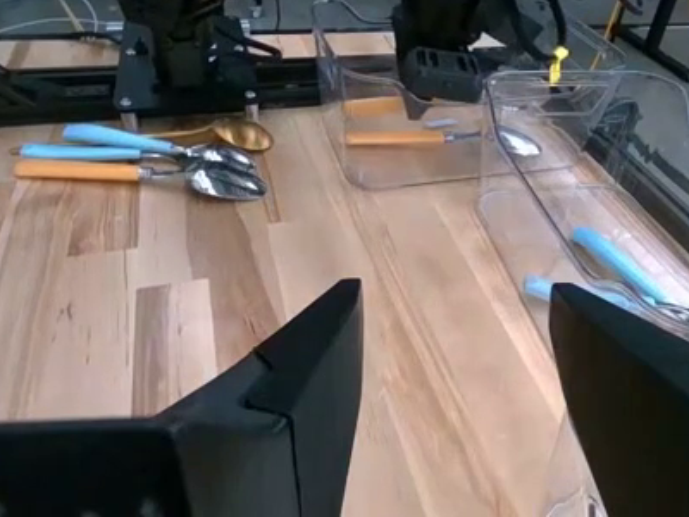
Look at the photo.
Compute the distance from the fingertips to the blue handle at pixel (589,240). Measure in cm. Answer in JSON.
=> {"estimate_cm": 35}
